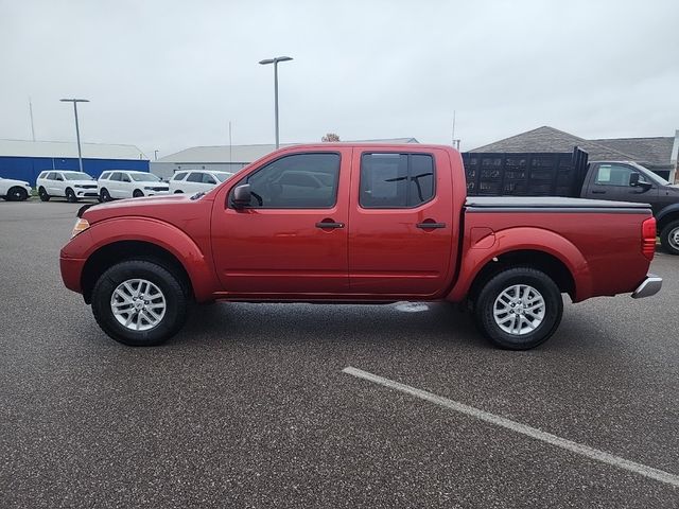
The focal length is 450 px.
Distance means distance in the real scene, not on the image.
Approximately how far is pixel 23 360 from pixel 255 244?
218 centimetres

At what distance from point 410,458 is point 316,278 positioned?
1902 millimetres

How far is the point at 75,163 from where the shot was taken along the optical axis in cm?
4244

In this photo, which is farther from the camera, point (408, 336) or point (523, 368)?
point (408, 336)

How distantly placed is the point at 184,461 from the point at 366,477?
103 cm

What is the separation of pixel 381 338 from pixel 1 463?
303cm

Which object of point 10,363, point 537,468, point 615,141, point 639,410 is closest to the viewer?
point 537,468

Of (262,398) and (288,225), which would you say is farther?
(288,225)

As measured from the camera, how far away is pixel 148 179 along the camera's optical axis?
2291cm

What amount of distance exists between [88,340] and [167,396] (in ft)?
5.14

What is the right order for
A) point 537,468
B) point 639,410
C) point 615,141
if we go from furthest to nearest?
point 615,141
point 639,410
point 537,468

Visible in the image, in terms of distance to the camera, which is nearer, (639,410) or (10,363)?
(639,410)

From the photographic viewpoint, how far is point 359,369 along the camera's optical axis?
3.73 m

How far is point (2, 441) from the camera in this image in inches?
105

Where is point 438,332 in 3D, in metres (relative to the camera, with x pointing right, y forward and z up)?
(1.03, 4.66, -0.81)

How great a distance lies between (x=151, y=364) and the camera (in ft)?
12.5

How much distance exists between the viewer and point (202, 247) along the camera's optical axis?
13.3 feet

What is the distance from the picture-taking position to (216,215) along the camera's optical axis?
402 cm

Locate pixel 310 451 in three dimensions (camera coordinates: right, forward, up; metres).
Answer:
(-0.17, 2.64, -1.15)

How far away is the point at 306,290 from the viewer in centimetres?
418

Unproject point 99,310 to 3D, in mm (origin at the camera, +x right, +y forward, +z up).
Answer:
(-2192, 4109, -508)

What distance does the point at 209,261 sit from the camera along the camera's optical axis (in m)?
4.07

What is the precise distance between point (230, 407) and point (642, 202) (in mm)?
9575
